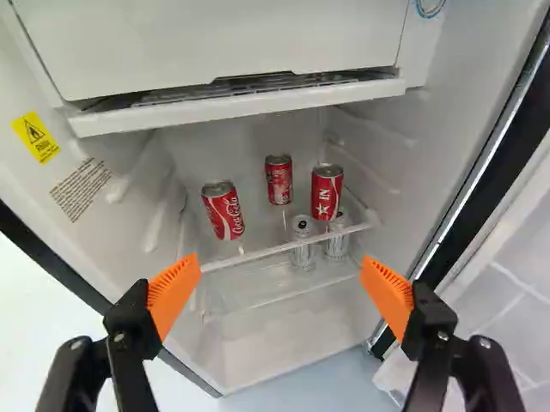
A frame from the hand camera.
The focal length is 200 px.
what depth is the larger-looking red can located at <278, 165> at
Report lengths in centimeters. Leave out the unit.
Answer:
40.5
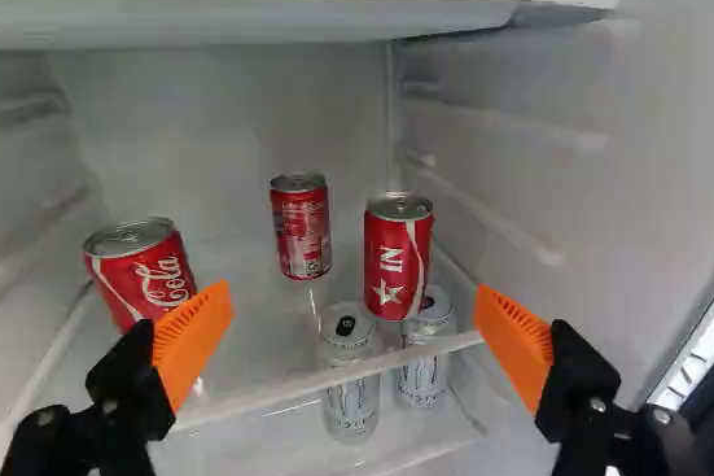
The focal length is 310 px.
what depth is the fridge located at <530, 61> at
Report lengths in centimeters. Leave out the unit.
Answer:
21.9
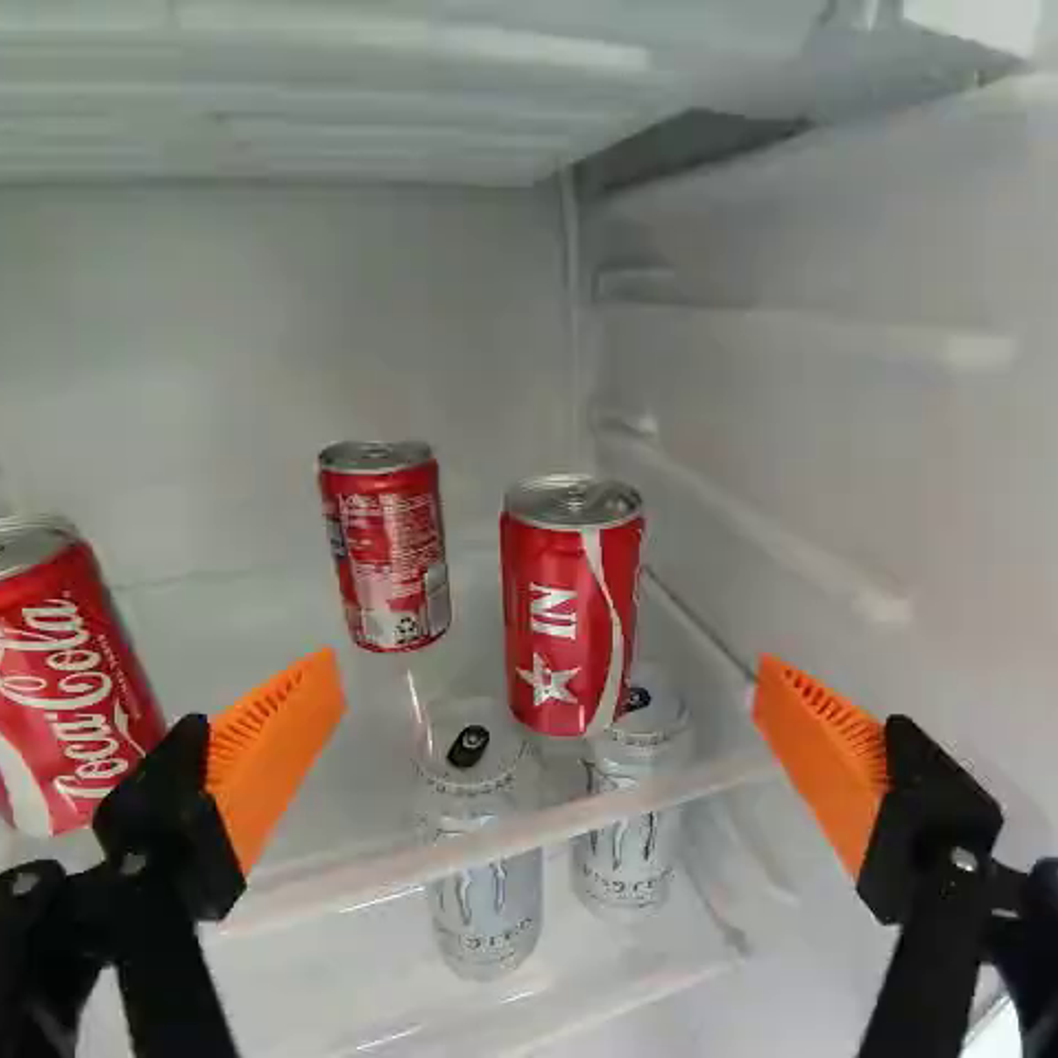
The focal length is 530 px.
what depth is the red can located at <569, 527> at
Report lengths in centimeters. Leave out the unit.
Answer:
18.8
